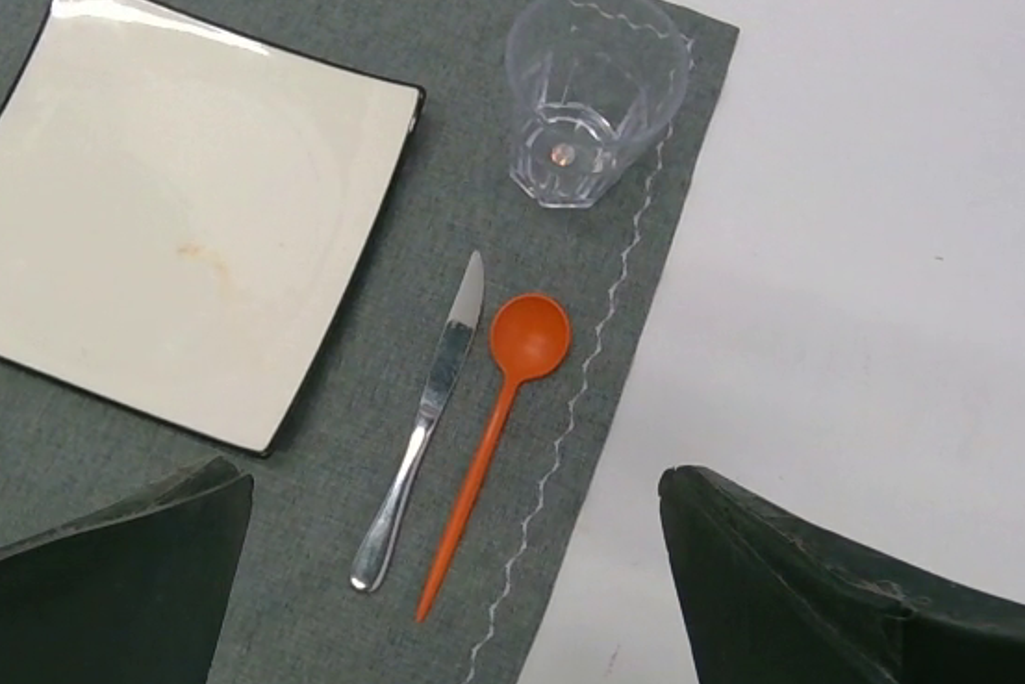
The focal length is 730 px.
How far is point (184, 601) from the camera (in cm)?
11.6
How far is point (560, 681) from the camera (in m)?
0.356
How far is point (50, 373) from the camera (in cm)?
35.9
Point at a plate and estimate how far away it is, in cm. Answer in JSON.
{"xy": [152, 206], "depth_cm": 38.5}
